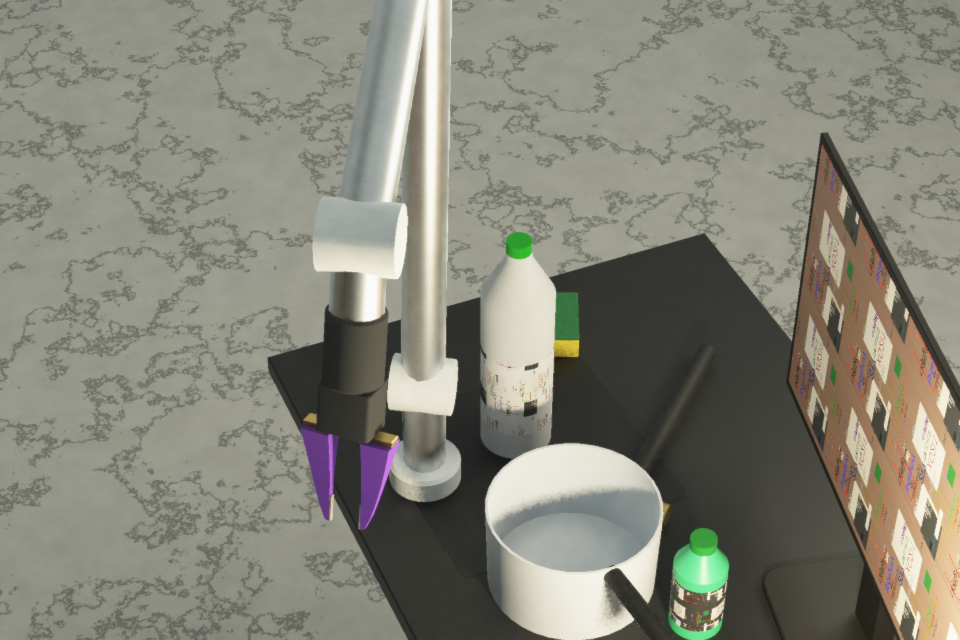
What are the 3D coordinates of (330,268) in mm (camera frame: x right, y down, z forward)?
(-130, -45, 1795)

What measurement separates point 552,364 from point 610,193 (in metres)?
1.720

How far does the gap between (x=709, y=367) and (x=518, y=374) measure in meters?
0.320

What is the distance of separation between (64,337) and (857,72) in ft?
5.927

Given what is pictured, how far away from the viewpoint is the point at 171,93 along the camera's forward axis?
4.401m

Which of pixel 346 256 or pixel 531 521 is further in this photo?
pixel 531 521

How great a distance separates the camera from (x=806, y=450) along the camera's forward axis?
2537 millimetres

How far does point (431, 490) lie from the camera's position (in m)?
2.454

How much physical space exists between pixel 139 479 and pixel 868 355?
5.704 ft

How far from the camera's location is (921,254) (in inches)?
157.68

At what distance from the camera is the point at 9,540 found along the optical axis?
344.6 cm

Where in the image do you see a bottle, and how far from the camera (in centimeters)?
[517,352], 240.7 centimeters

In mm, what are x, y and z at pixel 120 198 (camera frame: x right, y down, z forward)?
(-722, -244, 4132)

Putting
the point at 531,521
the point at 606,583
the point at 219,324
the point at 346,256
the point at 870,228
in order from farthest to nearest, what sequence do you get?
the point at 219,324 → the point at 531,521 → the point at 606,583 → the point at 870,228 → the point at 346,256

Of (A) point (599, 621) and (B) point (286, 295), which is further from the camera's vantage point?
(B) point (286, 295)

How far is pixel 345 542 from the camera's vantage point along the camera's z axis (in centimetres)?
344.4

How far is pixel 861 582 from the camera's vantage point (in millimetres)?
2295

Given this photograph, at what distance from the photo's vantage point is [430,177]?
221.9 cm
